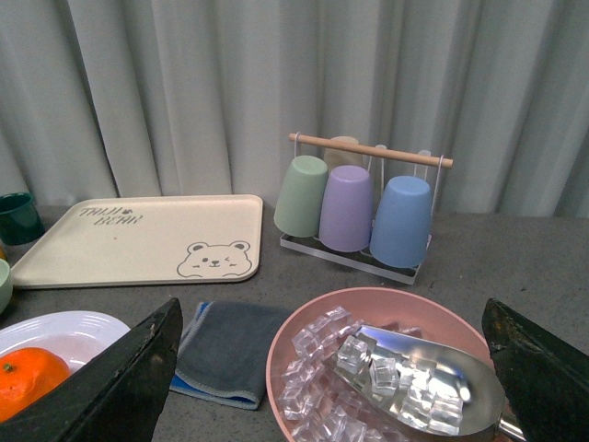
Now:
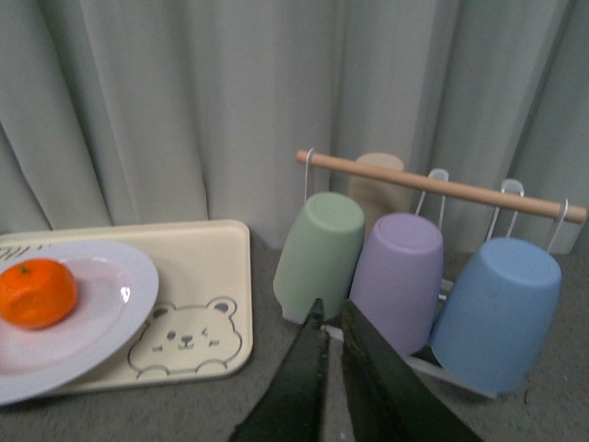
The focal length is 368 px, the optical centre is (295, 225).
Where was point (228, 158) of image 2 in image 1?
[245, 144]
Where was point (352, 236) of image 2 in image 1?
[319, 177]
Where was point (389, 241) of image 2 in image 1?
[338, 177]
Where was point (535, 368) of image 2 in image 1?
[443, 271]
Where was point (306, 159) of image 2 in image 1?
[294, 138]
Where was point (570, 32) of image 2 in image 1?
[472, 57]
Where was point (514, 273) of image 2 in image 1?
[402, 189]
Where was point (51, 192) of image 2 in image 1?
[123, 168]
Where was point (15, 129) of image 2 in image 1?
[106, 123]
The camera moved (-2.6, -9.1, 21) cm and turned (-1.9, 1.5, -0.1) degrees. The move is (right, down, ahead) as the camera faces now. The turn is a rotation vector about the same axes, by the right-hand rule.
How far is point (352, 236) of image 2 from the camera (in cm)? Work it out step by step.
Match in image 1: (319, 177)
Lens distortion: small
With the camera's turn undone = (319, 177) rotated by (1.9, -1.5, 0.1) degrees = (310, 165)
Disparity in y = 165 - 236 = -71 px
Pixels from centre = 165 - 225 = -60 px
Depth = (focal length · move down - pixels from centre · move ahead) / disparity = (368 · (-9.1) - (-60) · 21) / (-71) = (-3348.8 - (-1260)) / (-71) = -2088.8 / (-71) = 29.4 cm
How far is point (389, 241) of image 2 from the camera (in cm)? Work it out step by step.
Match in image 1: (338, 177)
Lens distortion: small
With the camera's turn undone = (338, 177) rotated by (1.9, -1.5, 0.1) degrees = (329, 165)
Disparity in y = 165 - 241 = -76 px
Pixels from centre = 165 - 225 = -60 px
Depth = (focal length · move down - pixels from centre · move ahead) / disparity = (368 · (-9.1) - (-60) · 21) / (-76) = (-3348.8 - (-1260)) / (-76) = -2088.8 / (-76) = 27.5 cm
